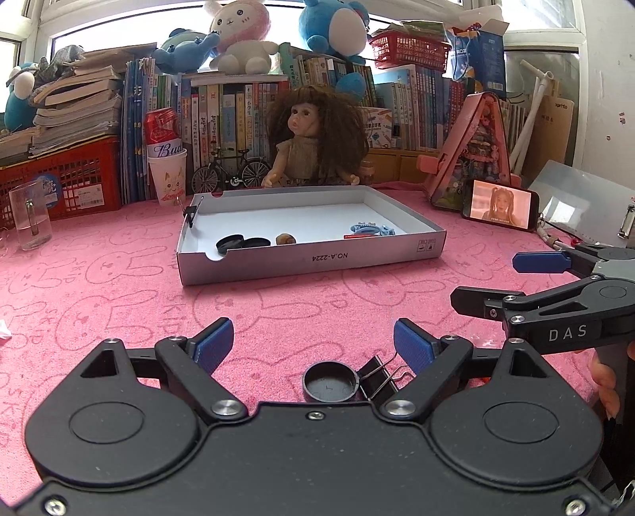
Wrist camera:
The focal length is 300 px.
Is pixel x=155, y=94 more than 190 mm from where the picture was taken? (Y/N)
Y

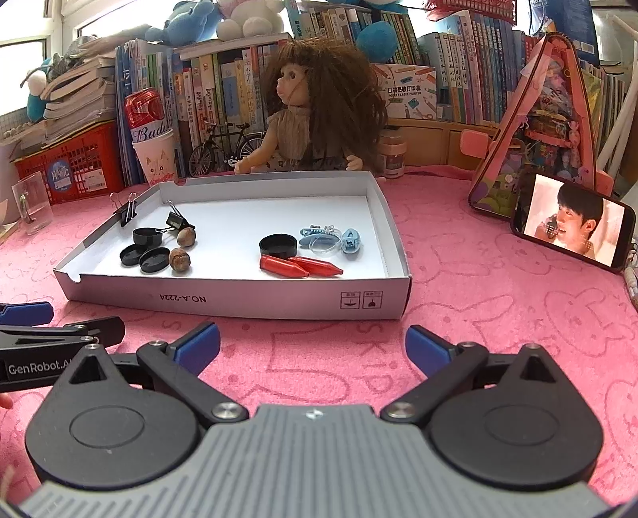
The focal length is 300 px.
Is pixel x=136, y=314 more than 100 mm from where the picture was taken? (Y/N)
Y

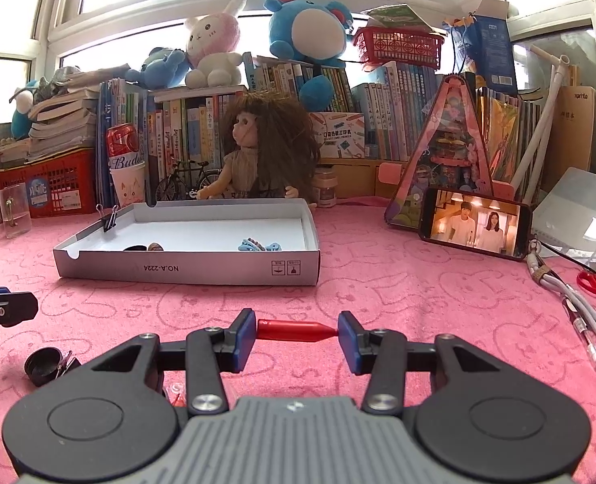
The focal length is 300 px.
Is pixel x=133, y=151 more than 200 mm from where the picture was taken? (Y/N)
Y

